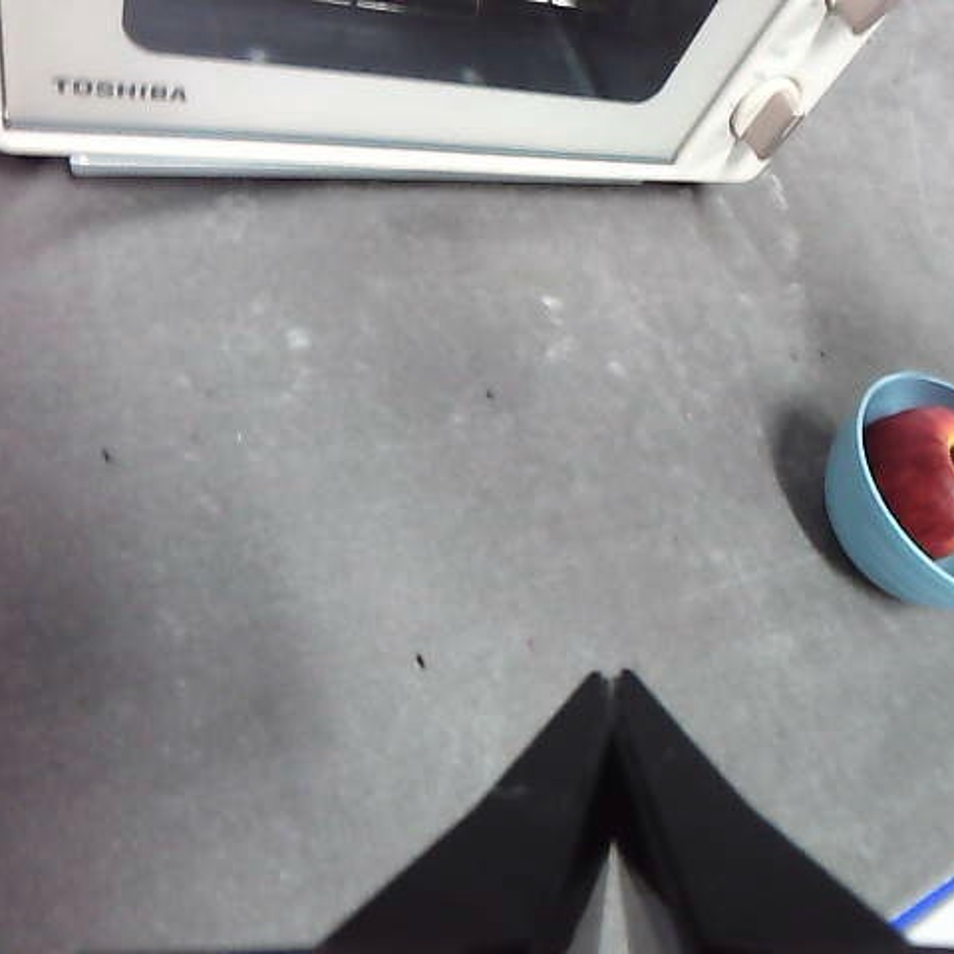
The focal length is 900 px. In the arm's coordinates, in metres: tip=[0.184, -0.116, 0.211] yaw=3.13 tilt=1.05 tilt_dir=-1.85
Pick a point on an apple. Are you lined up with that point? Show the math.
Apple: pixel (945, 495)
Spot straight below the gripper: (334, 940)
Gap right in the image ≈ 0.229 m
Gap up in the image ≈ 0.190 m
Image right, in the arm's axes = (cos(yaw), sin(yaw)) = (cos(3.13), sin(3.13)) = (-1.000, 0.012)
Image up, in the arm's axes = (-sin(yaw), cos(yaw)) = (-0.012, -1.000)
Move = gap right × image right + gap up × image up = 0.229 × (-1.000, 0.012) + 0.190 × (-0.012, -1.000) = (-0.231, -0.187) m
Target = tip + move = (0.184, -0.116) + (-0.231, -0.187) = (-0.047, -0.303) m
Length of the move = √((-0.231)² + (-0.187)²) = 0.297 m
Lined up (within 0.02 m)? 0.297 ≥ 0.02, so no
